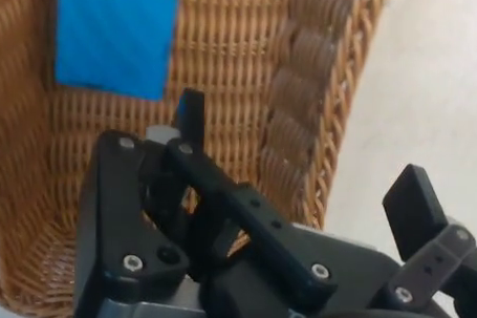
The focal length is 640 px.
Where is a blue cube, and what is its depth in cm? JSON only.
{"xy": [117, 33], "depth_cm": 28.1}
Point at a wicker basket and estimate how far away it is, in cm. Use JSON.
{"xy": [2, 179], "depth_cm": 34.2}
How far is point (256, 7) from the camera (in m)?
0.33
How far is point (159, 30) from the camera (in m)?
0.28
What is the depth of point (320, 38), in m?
0.31
